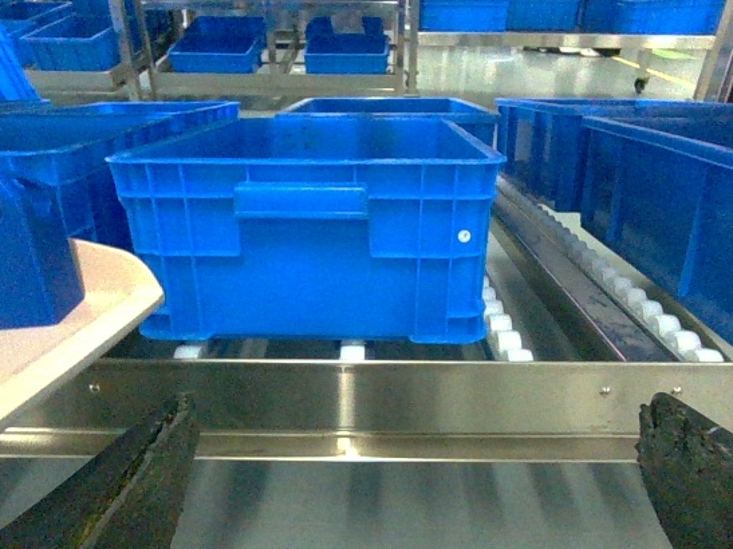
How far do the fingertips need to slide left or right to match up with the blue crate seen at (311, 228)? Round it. 6cm left
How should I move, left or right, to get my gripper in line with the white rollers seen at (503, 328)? right
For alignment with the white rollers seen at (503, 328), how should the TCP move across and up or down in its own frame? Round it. 11cm right and 21cm down
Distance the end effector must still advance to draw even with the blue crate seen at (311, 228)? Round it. around 33cm
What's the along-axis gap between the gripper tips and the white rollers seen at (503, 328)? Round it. around 34cm
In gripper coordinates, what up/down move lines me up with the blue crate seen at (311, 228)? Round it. 11cm down
